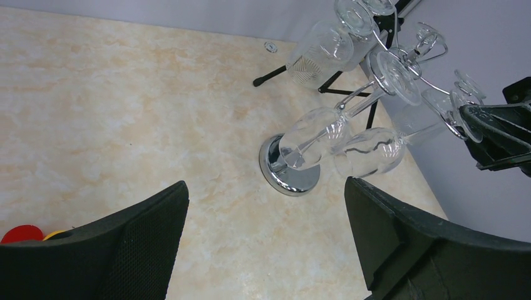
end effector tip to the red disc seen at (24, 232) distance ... 363 mm
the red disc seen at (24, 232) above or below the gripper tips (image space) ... below
